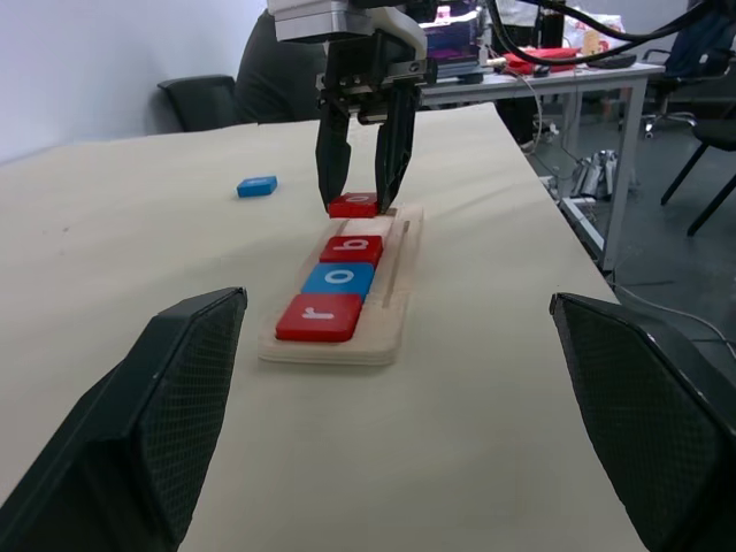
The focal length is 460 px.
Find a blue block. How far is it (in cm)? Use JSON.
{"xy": [258, 185], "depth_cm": 42.9}
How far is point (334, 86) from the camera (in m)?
0.27
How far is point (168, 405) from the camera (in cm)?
6.5
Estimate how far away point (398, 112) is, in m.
0.26
